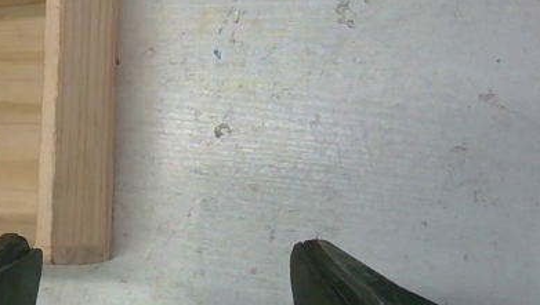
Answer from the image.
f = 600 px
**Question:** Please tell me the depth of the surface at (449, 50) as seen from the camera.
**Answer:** 228 mm.

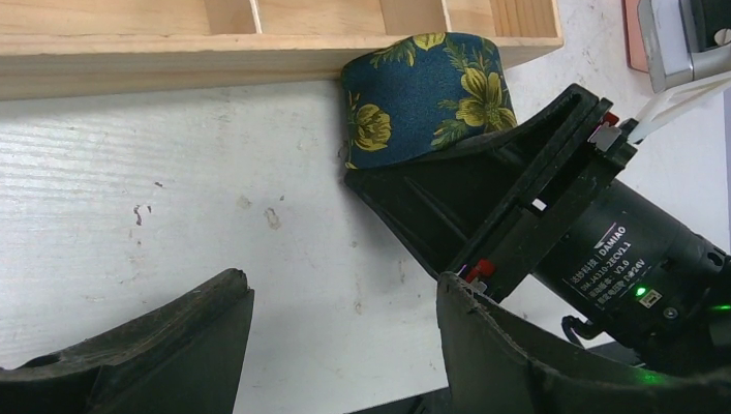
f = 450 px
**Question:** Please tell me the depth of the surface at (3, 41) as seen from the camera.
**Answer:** 129 mm.

